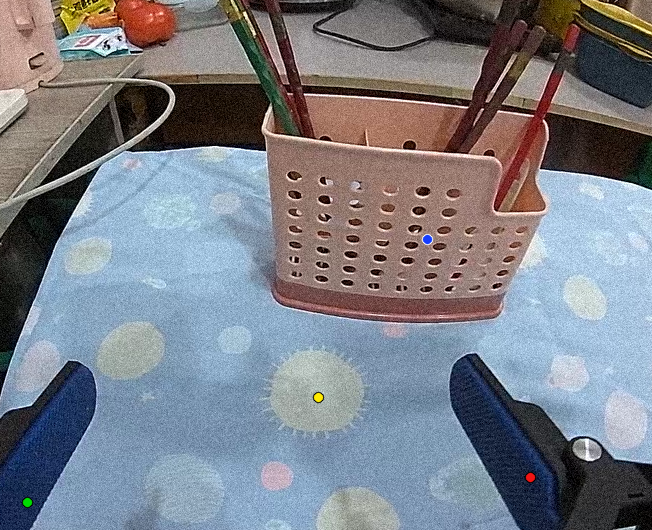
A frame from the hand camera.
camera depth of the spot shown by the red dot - 7 centimetres
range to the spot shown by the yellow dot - 28 centimetres
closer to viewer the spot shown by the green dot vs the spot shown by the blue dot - the spot shown by the green dot
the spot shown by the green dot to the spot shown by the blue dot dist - 25 centimetres
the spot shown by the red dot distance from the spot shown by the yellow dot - 22 centimetres
